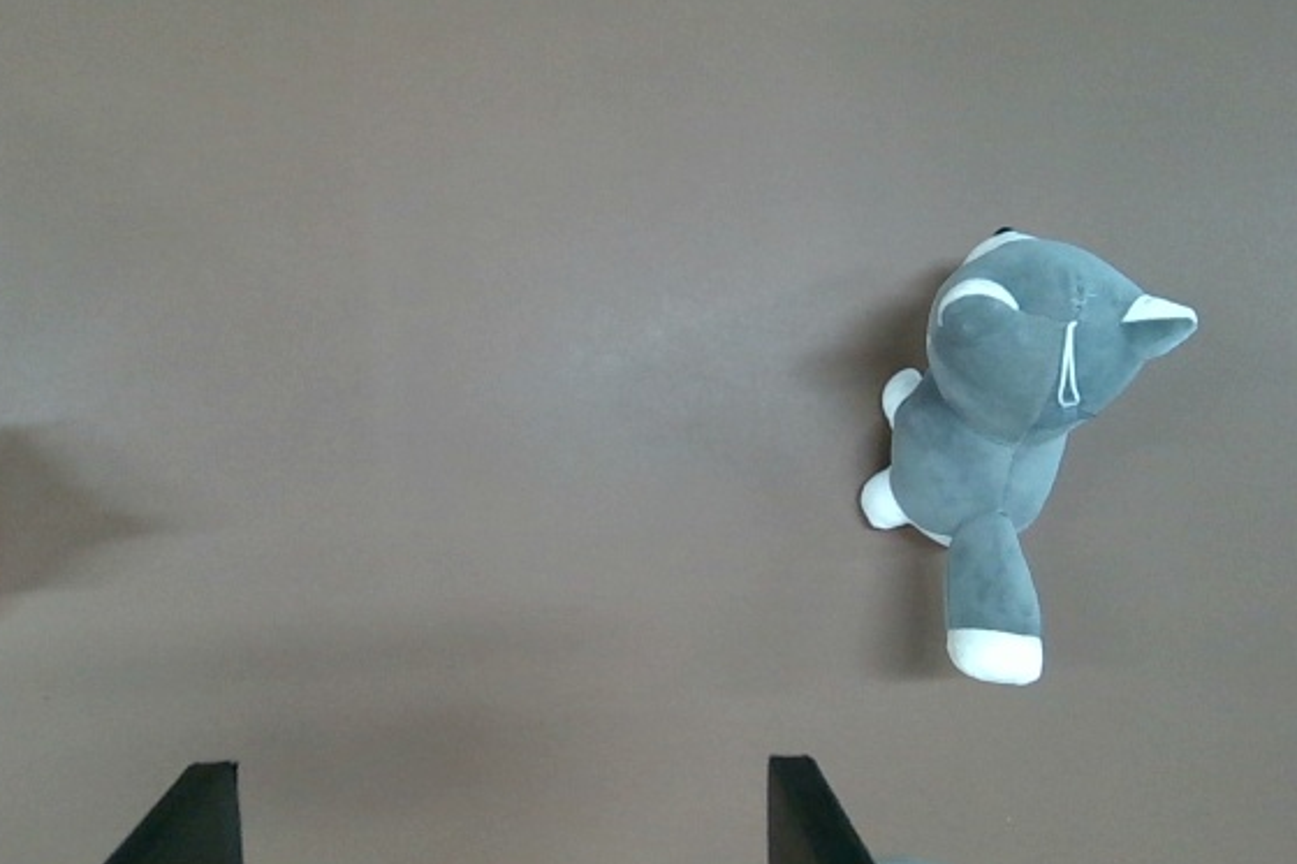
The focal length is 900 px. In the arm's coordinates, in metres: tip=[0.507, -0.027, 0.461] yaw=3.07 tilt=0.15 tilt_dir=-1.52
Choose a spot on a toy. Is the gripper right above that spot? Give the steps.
Toy: pixel (1038, 330)
Where the gripper would land: (555, 552)
Offset right in the picture ≈ 0.266 m
Offset up in the picture ≈ 0.130 m
Picture right, in the arm's axes = (cos(yaw), sin(yaw)) = (cos(3.07), sin(3.07)) = (-0.997, 0.072)
Picture up, in the arm's axes = (-sin(yaw), cos(yaw)) = (-0.072, -0.997)
Move = offset right × picture right + offset up × picture up = 0.266 × (-0.997, 0.072) + 0.130 × (-0.072, -0.997) = (-0.275, -0.110) m
New position = tip + move = (0.507, -0.027) + (-0.275, -0.110) = (0.232, -0.137) m
Distance to move = √((-0.275)² + (-0.110)²) = 0.296 m
Lined up (within 0.02 m)? 0.296 ≥ 0.02, so no
